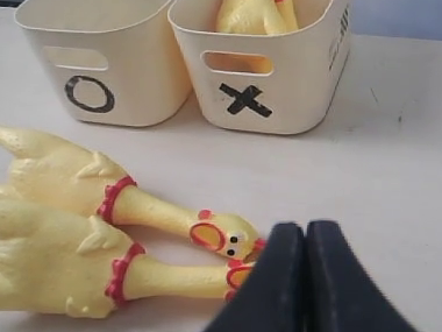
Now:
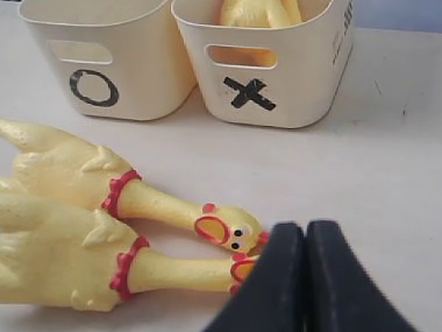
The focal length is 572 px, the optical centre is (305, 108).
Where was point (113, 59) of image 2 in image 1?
[109, 66]
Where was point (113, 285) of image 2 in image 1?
[108, 292]
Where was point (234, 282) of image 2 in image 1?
[229, 289]
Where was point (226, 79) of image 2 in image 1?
[222, 86]
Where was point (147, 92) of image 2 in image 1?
[143, 98]
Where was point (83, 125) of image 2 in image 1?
[78, 131]
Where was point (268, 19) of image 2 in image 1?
[264, 26]
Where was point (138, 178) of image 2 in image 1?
[134, 185]
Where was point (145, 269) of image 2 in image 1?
[141, 276]
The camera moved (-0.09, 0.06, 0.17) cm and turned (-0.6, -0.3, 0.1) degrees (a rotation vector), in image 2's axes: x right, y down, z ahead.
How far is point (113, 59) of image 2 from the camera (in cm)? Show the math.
In image 1: (109, 66)
Lens distortion: small
Without the rotation = (109, 66) rotated by (0.6, 0.3, -0.1) degrees = (112, 60)
Parallax in x = 112 − 113 = -1 px, too small to triangulate
Estimated depth ≈ 63.4 cm
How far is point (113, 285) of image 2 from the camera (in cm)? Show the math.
In image 1: (108, 292)
Lens distortion: small
Without the rotation = (108, 292) rotated by (0.6, 0.3, -0.1) degrees = (112, 285)
Parallax in x = 112 − 113 = -1 px, too small to triangulate
Estimated depth ≈ 47.5 cm
